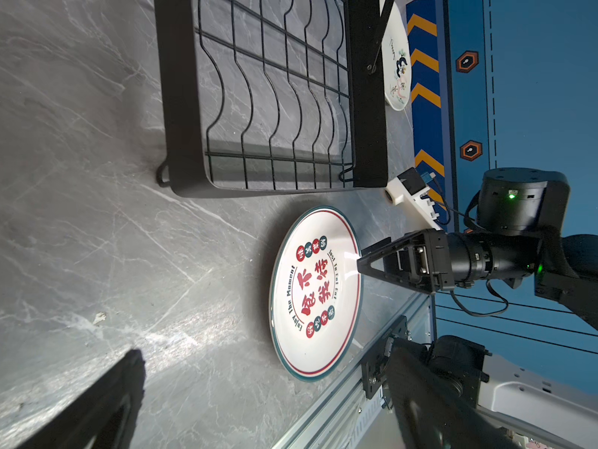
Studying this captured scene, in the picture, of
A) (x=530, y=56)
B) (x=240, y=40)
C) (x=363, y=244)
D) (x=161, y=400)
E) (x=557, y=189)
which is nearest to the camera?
(x=161, y=400)

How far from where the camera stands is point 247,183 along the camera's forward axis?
0.255 metres

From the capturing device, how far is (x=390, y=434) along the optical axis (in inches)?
21.50

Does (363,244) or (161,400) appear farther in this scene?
(363,244)

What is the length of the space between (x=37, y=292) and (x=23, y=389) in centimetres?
5.2

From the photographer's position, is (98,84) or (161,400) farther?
(161,400)

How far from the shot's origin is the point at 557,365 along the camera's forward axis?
63.7 cm

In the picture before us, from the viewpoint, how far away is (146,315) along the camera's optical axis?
0.180m

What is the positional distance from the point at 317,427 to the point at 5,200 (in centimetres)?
40.5

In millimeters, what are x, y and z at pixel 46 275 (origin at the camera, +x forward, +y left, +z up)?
(135, 154, -29)

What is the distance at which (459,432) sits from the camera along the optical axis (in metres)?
0.069

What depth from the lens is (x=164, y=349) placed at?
19.1cm

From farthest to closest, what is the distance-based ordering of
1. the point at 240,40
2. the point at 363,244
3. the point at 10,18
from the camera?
the point at 363,244 > the point at 240,40 > the point at 10,18

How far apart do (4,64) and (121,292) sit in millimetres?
143

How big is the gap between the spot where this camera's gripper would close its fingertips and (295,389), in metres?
0.264

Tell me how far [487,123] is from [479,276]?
47.3cm

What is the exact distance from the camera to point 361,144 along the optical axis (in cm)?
39.9

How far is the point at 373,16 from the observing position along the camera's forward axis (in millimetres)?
362

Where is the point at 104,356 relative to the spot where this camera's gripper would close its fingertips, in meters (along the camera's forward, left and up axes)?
(0.065, 0.122, -0.036)

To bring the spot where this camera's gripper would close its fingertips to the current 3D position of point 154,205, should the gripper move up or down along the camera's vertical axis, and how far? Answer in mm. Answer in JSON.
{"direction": "up", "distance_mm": 63}

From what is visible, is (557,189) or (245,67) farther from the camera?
(557,189)

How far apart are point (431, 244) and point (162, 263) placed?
27.1 cm

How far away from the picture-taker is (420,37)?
69.8cm

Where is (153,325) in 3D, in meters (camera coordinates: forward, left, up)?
(0.185, 0.114, -0.074)

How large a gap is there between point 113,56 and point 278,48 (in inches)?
7.16

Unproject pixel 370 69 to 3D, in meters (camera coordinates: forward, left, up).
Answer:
(0.374, -0.099, 0.209)

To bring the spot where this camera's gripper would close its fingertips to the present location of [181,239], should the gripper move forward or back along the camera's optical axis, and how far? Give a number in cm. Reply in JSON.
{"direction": "forward", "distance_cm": 10.7}
